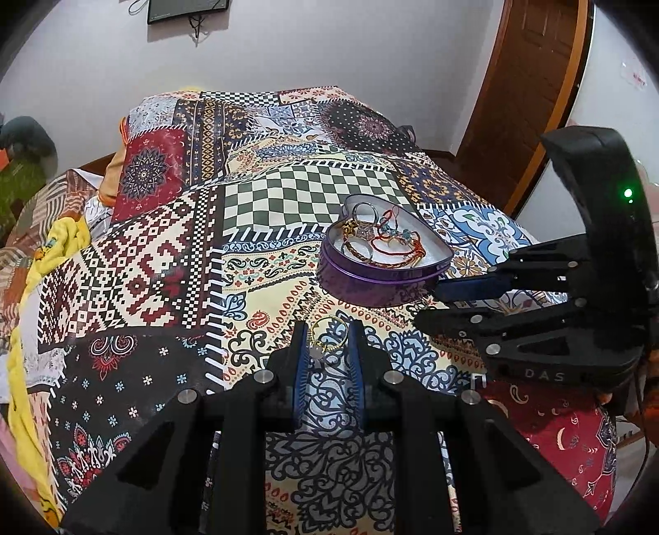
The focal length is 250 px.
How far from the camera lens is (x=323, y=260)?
165mm

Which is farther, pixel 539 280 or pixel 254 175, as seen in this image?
pixel 254 175

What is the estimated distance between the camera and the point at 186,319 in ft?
0.486

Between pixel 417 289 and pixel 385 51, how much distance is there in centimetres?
166.4

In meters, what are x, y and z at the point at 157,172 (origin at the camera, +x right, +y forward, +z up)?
(-0.343, 0.389, 0.184)

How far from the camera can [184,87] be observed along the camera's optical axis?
0.897 m

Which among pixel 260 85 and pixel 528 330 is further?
pixel 260 85

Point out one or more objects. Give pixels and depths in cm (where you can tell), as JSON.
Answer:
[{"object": "heart tin", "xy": [371, 284], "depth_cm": 15.5}, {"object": "gold ring", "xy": [325, 331]}, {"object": "quilt", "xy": [136, 264], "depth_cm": 16.9}]

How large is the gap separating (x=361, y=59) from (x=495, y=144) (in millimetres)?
1175

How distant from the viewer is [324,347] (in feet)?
0.475

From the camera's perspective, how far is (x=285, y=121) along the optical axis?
547 millimetres

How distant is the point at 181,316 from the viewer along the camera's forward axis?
5.84 inches

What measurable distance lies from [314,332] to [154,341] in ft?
0.345

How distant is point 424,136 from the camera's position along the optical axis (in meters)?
1.776

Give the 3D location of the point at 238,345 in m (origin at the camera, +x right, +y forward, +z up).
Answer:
(-0.057, 0.142, -0.049)

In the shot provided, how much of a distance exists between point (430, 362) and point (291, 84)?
1.495 metres

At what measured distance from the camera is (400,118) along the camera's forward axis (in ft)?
5.178

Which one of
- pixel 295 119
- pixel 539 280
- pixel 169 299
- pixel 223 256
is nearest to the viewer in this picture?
pixel 539 280
